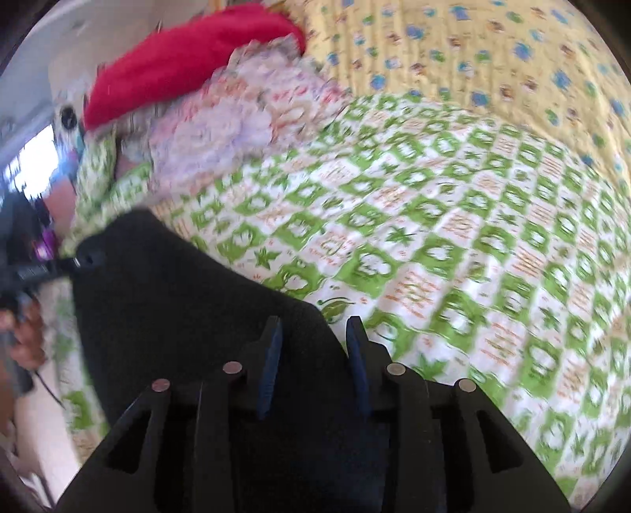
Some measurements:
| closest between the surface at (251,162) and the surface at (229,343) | The surface at (229,343) |
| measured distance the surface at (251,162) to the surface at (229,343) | 29 cm |
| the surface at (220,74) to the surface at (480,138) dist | 48 cm |
